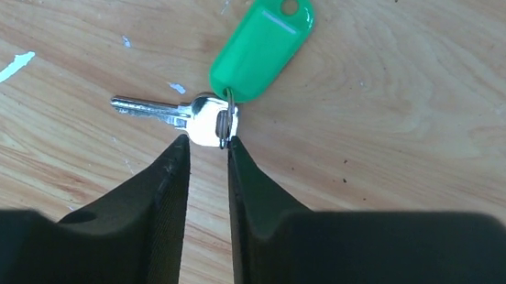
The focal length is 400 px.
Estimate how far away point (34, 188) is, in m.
0.19
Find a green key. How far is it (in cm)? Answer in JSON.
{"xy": [274, 28], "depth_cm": 13.6}
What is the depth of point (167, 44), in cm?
14.7
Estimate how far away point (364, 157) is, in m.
0.16
